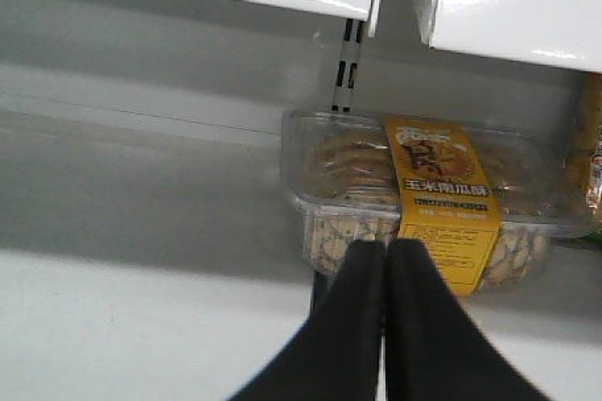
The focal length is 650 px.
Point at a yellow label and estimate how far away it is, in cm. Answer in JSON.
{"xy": [449, 207], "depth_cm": 46.7}
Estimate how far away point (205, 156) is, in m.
0.64
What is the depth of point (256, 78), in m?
0.64
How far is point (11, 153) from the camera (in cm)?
59.0
